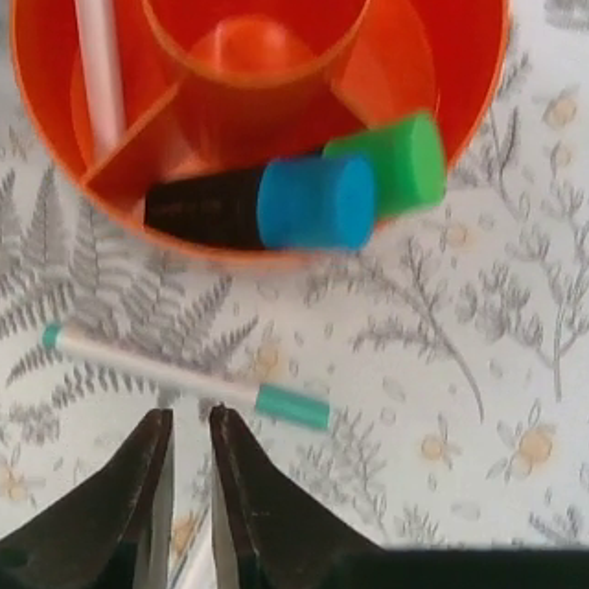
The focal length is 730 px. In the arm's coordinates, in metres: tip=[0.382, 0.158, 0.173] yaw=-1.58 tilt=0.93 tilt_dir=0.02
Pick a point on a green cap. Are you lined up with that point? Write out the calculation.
Green cap: pixel (400, 159)
Spot straight below the gripper: (214, 398)
Gap right in the image ≈ 0.053 m
Gap up in the image ≈ 0.067 m
Image right, in the arm's axes = (cos(yaw), sin(yaw)) = (cos(-1.58), sin(-1.58)) = (-0.009, -1.000)
Image up, in the arm's axes = (-sin(yaw), cos(yaw)) = (1.000, -0.009)
Move = gap right · image right + gap up · image up = 0.053 · (-0.009, -1.000) + 0.067 · (1.000, -0.009) = (0.067, -0.054) m
New position = tip + move = (0.382, 0.158) + (0.067, -0.054) = (0.449, 0.104) m
Distance to move = √(0.067² + (-0.054)²) = 0.086 m
Lined up (within 0.02 m)? 0.086 ≥ 0.02, so no
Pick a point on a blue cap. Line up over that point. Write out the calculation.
Blue cap: pixel (317, 201)
Spot straight below the gripper: (214, 398)
Gap right in the image ≈ 0.031 m
Gap up in the image ≈ 0.056 m
Image right, in the arm's axes = (cos(yaw), sin(yaw)) = (cos(-1.58), sin(-1.58)) = (-0.009, -1.000)
Image up, in the arm's axes = (-sin(yaw), cos(yaw)) = (1.000, -0.009)
Move = gap right · image right + gap up · image up = 0.031 · (-0.009, -1.000) + 0.056 · (1.000, -0.009) = (0.056, -0.032) m
New position = tip + move = (0.382, 0.158) + (0.056, -0.032) = (0.438, 0.126) m
Distance to move = √(0.056² + (-0.032)²) = 0.064 m
Lined up before moving (within 0.02 m)? 0.064 ≥ 0.02, so no
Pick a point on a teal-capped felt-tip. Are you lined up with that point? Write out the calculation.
Teal-capped felt-tip: pixel (181, 372)
Spot straight below the gripper: (214, 398)
Gap right in the image ≈ -0.013 m
Gap up in the image ≈ 0.011 m
Image right, in the arm's axes = (cos(yaw), sin(yaw)) = (cos(-1.58), sin(-1.58)) = (-0.009, -1.000)
Image up, in the arm's axes = (-sin(yaw), cos(yaw)) = (1.000, -0.009)
Move = gap right · image right + gap up · image up = -0.013 · (-0.009, -1.000) + 0.011 · (1.000, -0.009) = (0.011, 0.013) m
New position = tip + move = (0.382, 0.158) + (0.011, 0.013) = (0.393, 0.171) m
Distance to move = √(0.011² + 0.013²) = 0.017 m
Lined up (within 0.02 m)? 0.017 < 0.02, so yes
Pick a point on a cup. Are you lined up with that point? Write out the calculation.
Cup: pixel (455, 87)
Spot straight below the gripper: (214, 398)
Gap right in the image ≈ 0.082 m
Gap up in the image ≈ 0.104 m
Image right, in the arm's axes = (cos(yaw), sin(yaw)) = (cos(-1.58), sin(-1.58)) = (-0.009, -1.000)
Image up, in the arm's axes = (-sin(yaw), cos(yaw)) = (1.000, -0.009)
Move = gap right · image right + gap up · image up = 0.082 · (-0.009, -1.000) + 0.104 · (1.000, -0.009) = (0.103, -0.083) m
New position = tip + move = (0.382, 0.158) + (0.103, -0.083) = (0.485, 0.075) m
Distance to move = √(0.103² + (-0.083)²) = 0.132 m
Lined up (within 0.02 m)? 0.132 ≥ 0.02, so no
